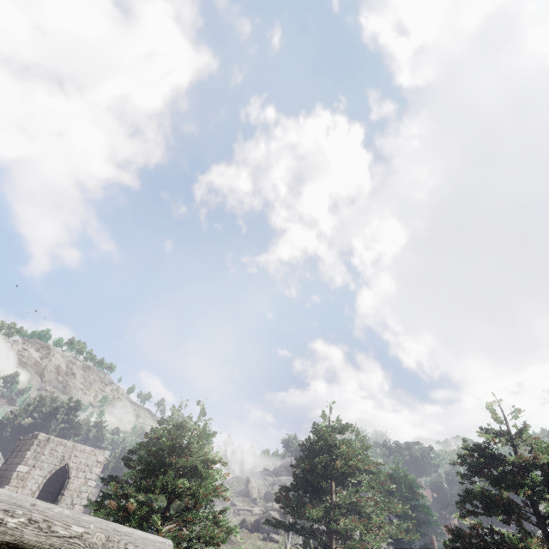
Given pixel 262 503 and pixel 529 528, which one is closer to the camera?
pixel 529 528

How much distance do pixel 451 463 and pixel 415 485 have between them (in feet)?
62.9

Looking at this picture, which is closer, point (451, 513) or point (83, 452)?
point (83, 452)

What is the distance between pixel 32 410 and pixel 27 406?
180 cm

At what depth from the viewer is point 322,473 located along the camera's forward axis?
56.5ft

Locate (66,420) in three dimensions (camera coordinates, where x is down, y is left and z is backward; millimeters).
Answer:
(26641, 37891, -50000)

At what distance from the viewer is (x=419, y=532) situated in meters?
23.9

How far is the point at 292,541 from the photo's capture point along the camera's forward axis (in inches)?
1405

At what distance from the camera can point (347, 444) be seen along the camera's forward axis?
17469 mm

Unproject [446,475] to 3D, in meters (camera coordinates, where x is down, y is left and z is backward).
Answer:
(43.69, -37.36, -59.62)

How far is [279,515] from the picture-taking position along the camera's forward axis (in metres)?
39.6

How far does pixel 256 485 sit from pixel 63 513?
79496 mm

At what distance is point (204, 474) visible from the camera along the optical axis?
10.8 meters

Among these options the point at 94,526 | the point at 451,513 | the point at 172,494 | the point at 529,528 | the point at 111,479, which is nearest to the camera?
the point at 94,526

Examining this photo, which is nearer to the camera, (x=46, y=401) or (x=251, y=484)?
(x=46, y=401)

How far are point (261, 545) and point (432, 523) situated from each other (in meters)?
20.6

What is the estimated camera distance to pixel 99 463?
24.0 m

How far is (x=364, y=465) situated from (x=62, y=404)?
2278 inches

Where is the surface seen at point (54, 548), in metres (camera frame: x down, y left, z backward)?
(3.13, 2.51, -3.13)

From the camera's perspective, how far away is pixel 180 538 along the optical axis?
9469 mm

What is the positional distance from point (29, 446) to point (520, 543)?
2984cm

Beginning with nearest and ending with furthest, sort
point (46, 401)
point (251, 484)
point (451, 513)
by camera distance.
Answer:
point (46, 401) → point (451, 513) → point (251, 484)

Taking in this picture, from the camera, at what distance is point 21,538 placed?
2977 millimetres
